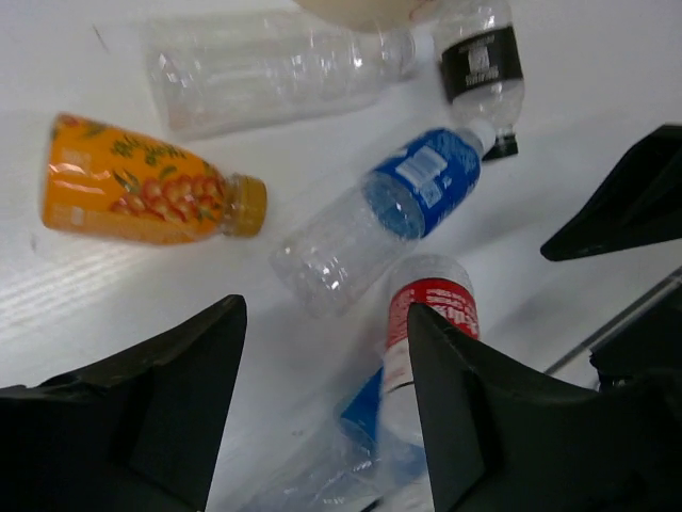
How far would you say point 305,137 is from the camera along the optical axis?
31.9cm

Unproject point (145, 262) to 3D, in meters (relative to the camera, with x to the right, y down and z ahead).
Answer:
(-0.125, 0.002, 0.267)

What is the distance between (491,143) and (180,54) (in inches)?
9.75

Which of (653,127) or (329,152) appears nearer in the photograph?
(329,152)

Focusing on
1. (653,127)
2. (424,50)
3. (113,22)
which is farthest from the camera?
(653,127)

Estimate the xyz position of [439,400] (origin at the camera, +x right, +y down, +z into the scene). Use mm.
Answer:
(24, 34, 100)

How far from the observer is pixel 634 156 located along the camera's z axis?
212mm

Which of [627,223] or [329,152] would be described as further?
[329,152]

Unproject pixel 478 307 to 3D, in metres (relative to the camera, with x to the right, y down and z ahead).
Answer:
(0.127, 0.044, 0.386)

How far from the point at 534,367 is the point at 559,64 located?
0.326 metres

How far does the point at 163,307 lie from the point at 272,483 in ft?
0.479

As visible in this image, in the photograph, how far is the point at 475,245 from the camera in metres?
0.388

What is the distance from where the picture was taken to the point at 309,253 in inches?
12.45

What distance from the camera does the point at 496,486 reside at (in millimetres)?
69

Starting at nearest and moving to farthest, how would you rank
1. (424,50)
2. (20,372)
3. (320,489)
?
(20,372)
(320,489)
(424,50)

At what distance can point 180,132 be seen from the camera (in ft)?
0.916

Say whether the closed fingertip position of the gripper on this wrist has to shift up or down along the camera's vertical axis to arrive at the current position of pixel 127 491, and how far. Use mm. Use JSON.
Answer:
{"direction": "down", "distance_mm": 24}

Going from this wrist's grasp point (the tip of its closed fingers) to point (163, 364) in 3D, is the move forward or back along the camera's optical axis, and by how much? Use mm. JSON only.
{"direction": "back", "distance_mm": 65}

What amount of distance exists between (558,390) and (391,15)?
33.6cm

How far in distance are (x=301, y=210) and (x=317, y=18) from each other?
154 millimetres

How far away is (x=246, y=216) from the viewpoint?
25.7 centimetres

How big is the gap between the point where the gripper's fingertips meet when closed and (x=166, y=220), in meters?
0.123

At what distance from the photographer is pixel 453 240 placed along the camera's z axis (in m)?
0.377

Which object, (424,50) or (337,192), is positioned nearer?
(337,192)

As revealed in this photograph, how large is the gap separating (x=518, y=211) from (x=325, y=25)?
24.8 centimetres

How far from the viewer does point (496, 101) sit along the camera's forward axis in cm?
34.4

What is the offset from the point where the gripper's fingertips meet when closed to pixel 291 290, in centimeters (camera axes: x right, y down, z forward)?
(-3.0, 0.6, 15.9)
